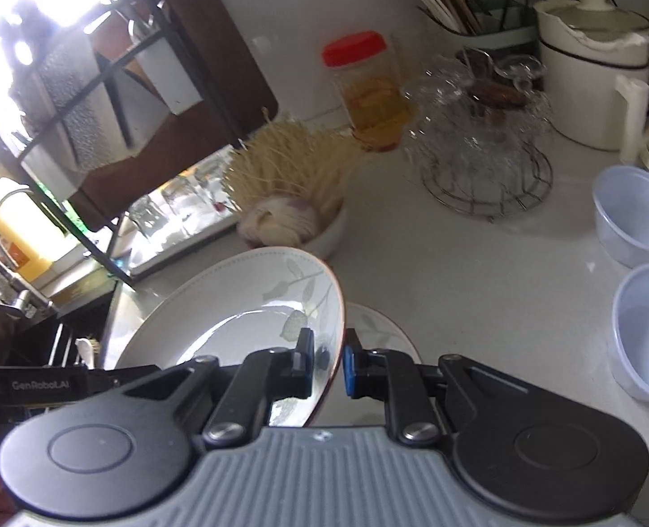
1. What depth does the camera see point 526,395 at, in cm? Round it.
6cm
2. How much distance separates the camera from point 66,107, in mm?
278mm
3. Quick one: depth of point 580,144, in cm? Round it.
33cm
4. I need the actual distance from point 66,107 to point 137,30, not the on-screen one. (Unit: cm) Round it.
13cm
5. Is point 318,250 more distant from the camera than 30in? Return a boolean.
false
